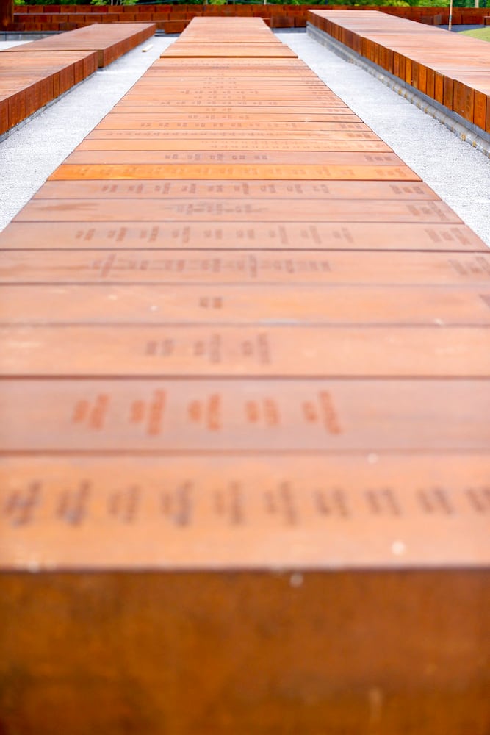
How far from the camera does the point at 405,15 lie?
21641 mm

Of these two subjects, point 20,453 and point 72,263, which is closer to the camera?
point 20,453

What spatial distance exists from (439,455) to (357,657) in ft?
1.11

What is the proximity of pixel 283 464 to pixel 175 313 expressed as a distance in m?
0.70

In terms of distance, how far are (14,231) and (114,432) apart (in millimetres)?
1340

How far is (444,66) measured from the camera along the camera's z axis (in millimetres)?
7402

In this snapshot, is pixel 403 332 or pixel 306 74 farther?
pixel 306 74

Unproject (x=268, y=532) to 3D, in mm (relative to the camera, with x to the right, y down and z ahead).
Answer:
(30, 208, 1178)

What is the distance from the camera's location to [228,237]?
255 cm

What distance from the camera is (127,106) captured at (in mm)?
5312

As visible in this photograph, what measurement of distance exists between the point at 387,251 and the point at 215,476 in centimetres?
132

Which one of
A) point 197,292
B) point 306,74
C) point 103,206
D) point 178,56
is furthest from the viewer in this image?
point 178,56

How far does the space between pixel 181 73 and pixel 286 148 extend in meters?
3.85

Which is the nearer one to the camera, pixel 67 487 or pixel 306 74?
pixel 67 487

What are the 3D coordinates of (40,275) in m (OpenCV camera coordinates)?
(-0.48, -0.22, 2.21)

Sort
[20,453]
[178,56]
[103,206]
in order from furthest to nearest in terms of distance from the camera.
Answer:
[178,56] → [103,206] → [20,453]

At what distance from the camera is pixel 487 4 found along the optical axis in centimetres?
3725

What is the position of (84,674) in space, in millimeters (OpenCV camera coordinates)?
(-205, 391, 1191)

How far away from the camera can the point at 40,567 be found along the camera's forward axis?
111cm

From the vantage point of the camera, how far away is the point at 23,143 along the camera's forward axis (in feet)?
19.5

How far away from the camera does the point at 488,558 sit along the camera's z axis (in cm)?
114

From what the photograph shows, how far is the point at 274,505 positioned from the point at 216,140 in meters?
3.09

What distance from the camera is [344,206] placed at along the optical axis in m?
2.94
